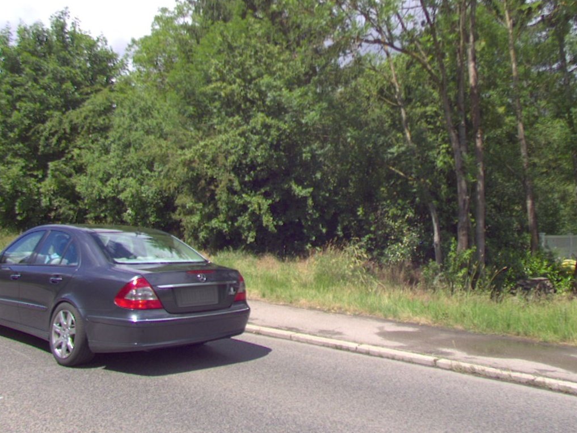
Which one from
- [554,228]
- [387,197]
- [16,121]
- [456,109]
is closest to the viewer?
[456,109]

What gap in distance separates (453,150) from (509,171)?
6.69 meters

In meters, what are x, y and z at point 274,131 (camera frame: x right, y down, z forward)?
(-0.39, -2.30, 15.74)

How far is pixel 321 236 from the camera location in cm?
1754

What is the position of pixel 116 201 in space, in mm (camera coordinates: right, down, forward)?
(-6845, -601, 22354)

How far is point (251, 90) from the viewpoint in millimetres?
15771

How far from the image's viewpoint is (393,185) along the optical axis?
1624 centimetres

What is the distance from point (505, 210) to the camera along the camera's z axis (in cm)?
2008

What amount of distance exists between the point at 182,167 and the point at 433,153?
7.20m

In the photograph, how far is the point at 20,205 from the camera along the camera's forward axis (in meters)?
23.5

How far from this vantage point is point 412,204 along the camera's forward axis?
51.6ft

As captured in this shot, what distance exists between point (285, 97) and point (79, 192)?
10.4 meters

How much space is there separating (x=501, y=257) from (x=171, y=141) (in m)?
10.6

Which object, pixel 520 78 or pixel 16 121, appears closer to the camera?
pixel 520 78

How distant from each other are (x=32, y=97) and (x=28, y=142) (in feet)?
6.49

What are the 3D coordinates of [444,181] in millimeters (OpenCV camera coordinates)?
(4372, -962, 15949)

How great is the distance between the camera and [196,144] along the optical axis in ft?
53.8

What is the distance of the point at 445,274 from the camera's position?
14.2 metres

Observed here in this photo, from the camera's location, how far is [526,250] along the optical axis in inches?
732

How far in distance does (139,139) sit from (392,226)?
999 centimetres

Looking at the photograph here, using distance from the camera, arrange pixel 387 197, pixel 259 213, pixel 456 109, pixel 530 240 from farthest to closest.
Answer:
pixel 530 240
pixel 387 197
pixel 259 213
pixel 456 109

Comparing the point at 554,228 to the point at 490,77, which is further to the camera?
the point at 554,228

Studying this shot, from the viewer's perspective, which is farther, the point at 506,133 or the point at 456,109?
the point at 506,133
